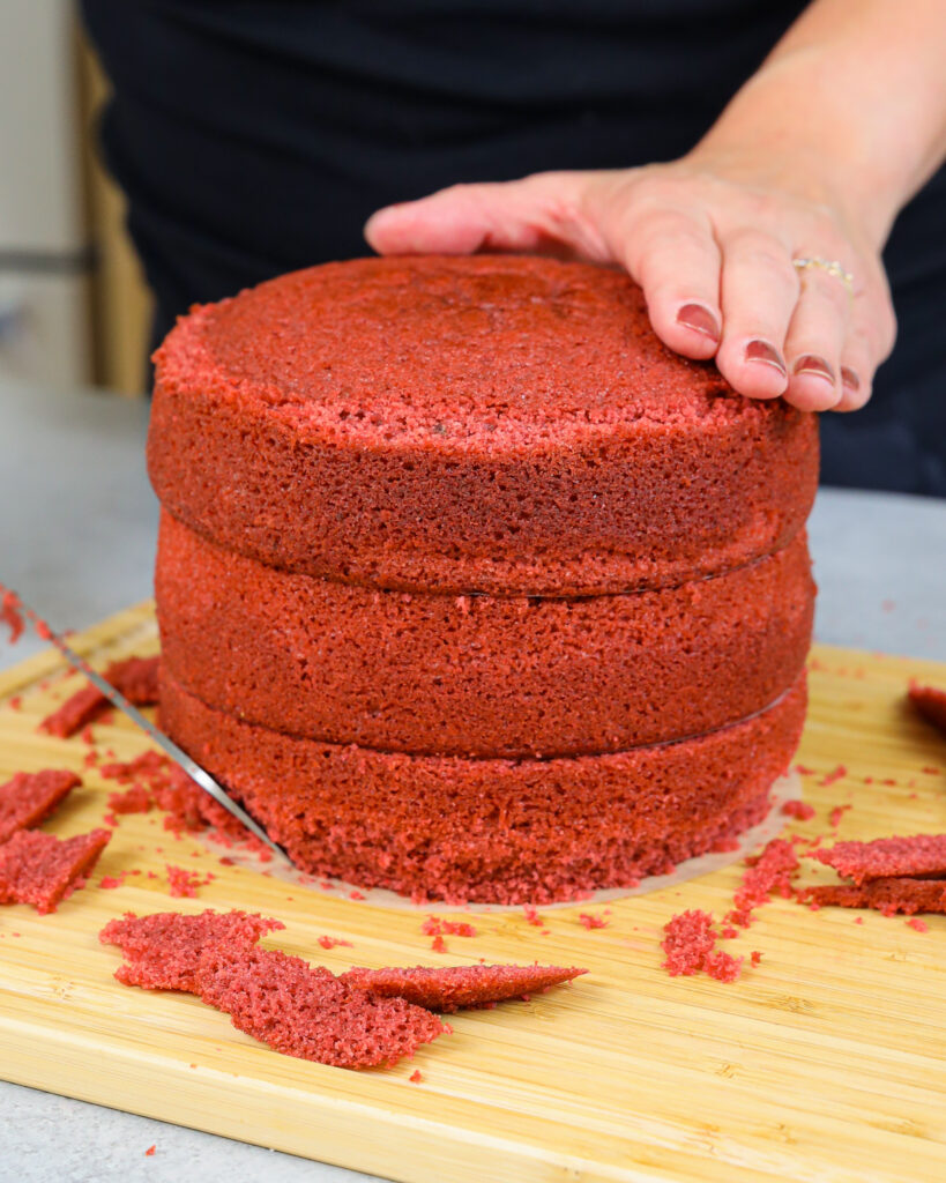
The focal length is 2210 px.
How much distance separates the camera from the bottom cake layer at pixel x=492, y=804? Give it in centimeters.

63.4 centimeters

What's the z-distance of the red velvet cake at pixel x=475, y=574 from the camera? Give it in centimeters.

60.8 centimeters

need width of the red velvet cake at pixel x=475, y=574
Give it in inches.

7.3 inches

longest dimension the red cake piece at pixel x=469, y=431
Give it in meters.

0.186 meters

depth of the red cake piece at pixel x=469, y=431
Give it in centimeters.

59.9 centimeters

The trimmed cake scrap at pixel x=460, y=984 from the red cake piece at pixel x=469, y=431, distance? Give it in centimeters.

14.8 centimeters

